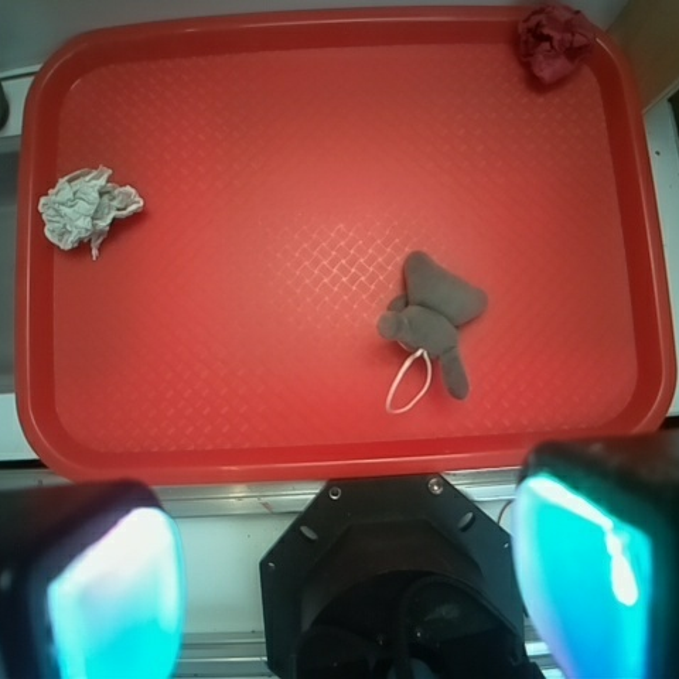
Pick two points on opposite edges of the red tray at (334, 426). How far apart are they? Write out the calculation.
Real span ≈ 42.3 cm
Edges: (17, 260), (658, 228)
Span in pixels = √((658 - 17)² + (260 - 228)²) = 642 px
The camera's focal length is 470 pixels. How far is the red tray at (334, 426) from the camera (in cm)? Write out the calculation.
Depth = focal length · real span / span in pixels = 470 · 42.3 / 642 = 31.0 cm
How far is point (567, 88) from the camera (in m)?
0.318
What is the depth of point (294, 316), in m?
0.301
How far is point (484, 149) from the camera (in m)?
0.313
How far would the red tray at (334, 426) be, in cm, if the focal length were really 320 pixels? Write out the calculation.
Depth = focal length · real span / span in pixels = 320 · 42.3 / 642 = 21.1 cm
